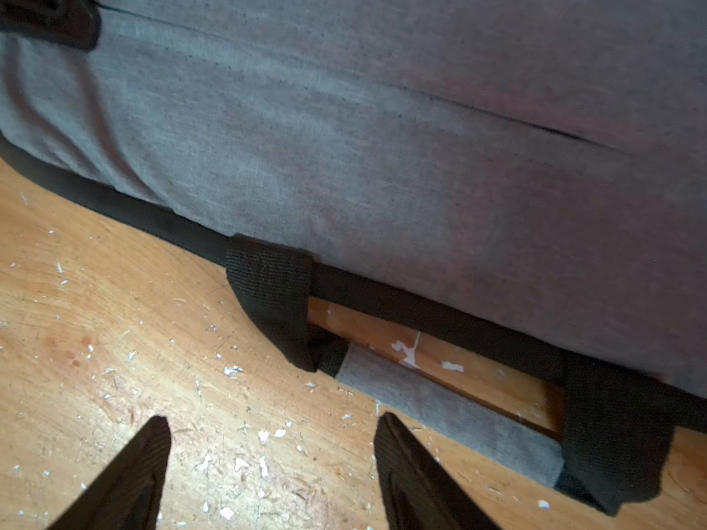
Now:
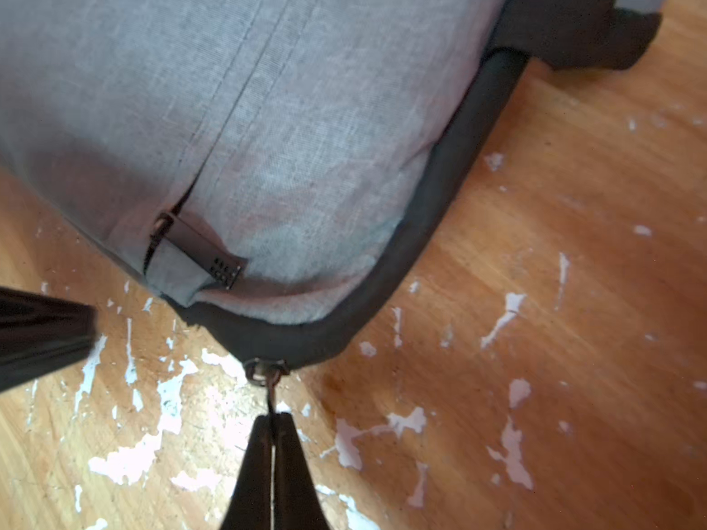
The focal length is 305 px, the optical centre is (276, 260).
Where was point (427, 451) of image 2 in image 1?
out of view
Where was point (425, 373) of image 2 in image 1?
out of view
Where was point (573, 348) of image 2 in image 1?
out of view
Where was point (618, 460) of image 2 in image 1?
out of view
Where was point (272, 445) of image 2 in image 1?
on the gripper
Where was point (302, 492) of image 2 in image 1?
on the gripper
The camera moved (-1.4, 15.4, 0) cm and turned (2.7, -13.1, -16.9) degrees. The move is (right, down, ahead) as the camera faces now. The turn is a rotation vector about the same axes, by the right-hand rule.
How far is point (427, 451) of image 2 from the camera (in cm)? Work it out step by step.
In image 1: out of view, so can't triangulate
Depth by eye ≈ 11.2 cm
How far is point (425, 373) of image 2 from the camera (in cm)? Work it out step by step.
In image 1: out of view, so can't triangulate
Depth by eye ≈ 11.6 cm
